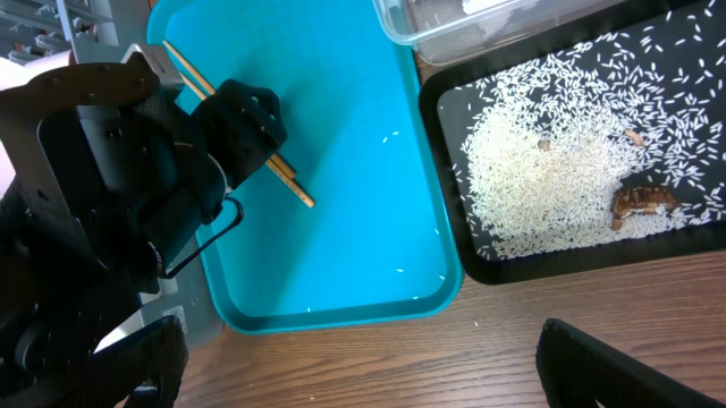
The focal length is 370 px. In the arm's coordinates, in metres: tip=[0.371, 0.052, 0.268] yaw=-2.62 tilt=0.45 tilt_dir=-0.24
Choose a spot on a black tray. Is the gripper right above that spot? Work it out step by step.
Black tray: at (686, 241)
Spot straight below the gripper: (453, 207)
Gap right in the image ≈ 0.175 m
Gap up in the image ≈ -0.016 m
Image right, in the arm's axes = (cos(yaw), sin(yaw)) = (cos(-2.62), sin(-2.62)) = (-0.867, -0.498)
Image up, in the arm's axes = (-sin(yaw), cos(yaw)) = (0.498, -0.867)
Move = gap right × image right + gap up × image up = 0.175 × (-0.867, -0.498) + (-0.016) × (0.498, -0.867) = (-0.160, -0.073) m
Goal = tip + move = (0.371, 0.052) + (-0.160, -0.073) = (0.211, -0.021) m
Length of the move = √((-0.160)² + (-0.073)²) = 0.176 m
Lined up (within 0.02 m)? 0.176 ≥ 0.02, so no
